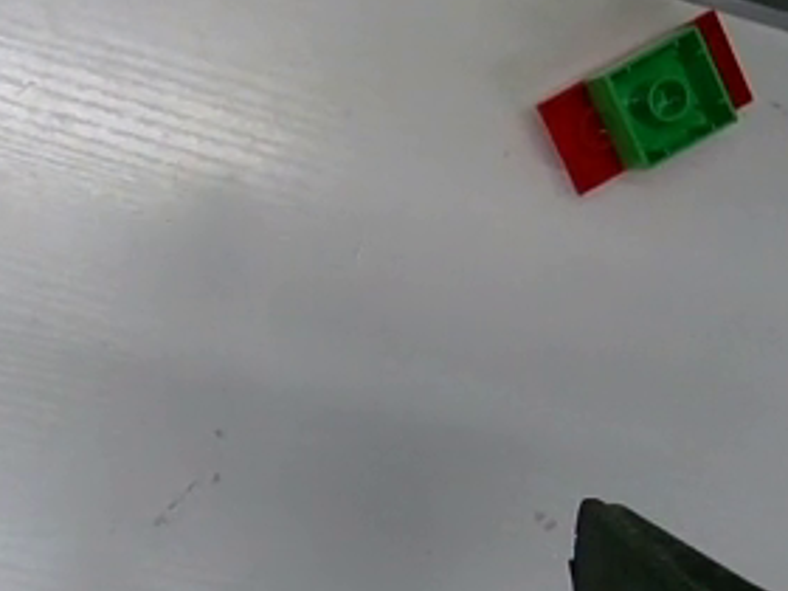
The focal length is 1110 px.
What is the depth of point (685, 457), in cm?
38.8
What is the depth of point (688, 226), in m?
0.374
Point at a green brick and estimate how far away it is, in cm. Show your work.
Position in the image: (665, 99)
Endpoints: (608, 128), (716, 74)
Size in the image = √((716 - 608)² + (128 - 74)²) = 121 px
True size ≈ 3.6 cm
Depth = focal length × true size / size in the image = 1110 × 3.6 / 121 = 33.0 cm
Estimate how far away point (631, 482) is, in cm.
38.8
